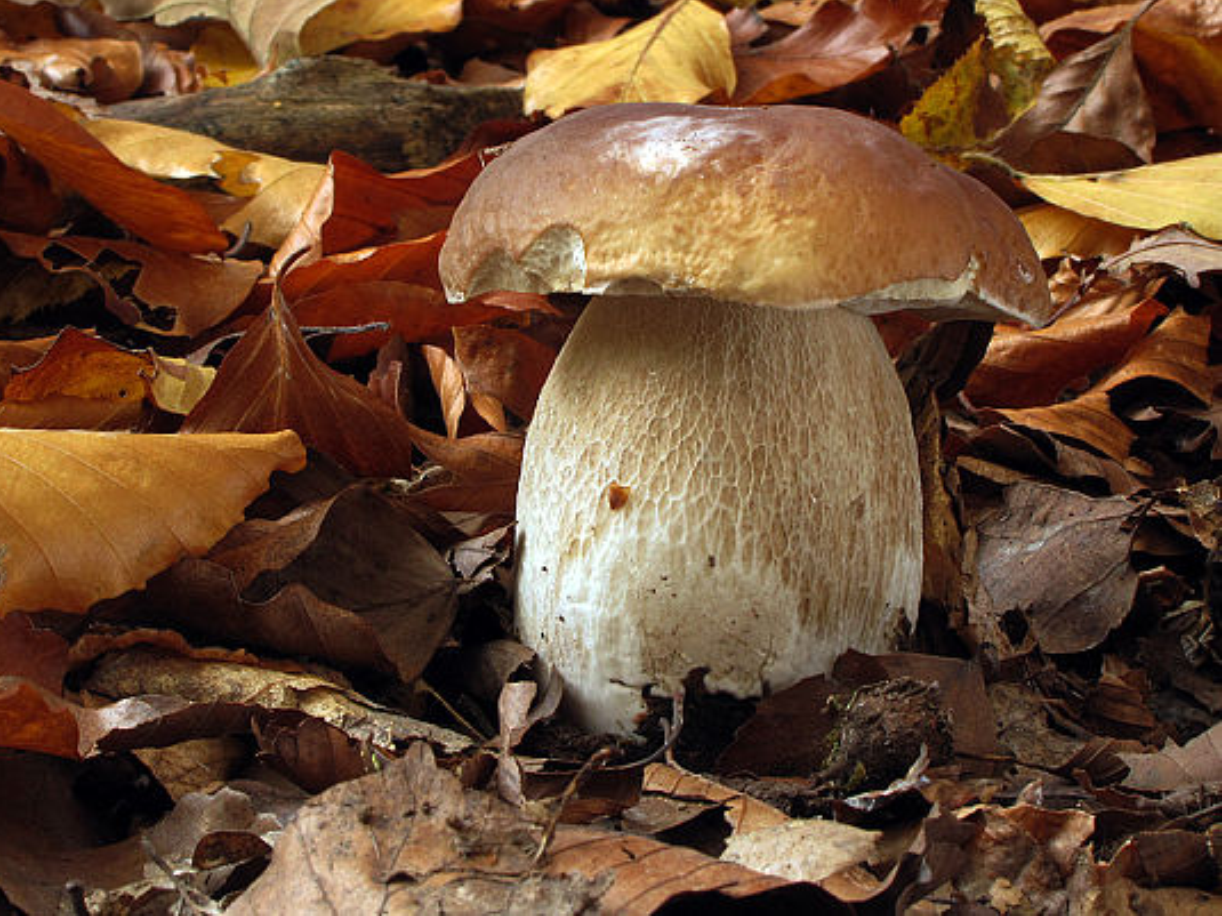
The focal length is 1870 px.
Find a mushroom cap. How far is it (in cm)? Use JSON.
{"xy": [738, 213], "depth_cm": 30.8}
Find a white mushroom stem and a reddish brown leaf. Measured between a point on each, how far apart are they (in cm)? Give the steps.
White mushroom stem: at (713, 503), depth ≈ 34.8 cm
Reddish brown leaf: at (71, 156), depth ≈ 44.1 cm
Difference across the image ≈ 16.1 cm
Depth difference = 44.1 - 34.8 = 9.3 cm
Total distance = sqrt(difference across the image^2 + depth difference^2) = sqrt(16.1^2 + 9.3^2) = 18.6 cm
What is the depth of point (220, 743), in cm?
31.7
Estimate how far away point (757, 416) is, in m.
0.351
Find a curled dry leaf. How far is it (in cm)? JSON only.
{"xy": [234, 702], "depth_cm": 31.9}
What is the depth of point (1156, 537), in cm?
41.5
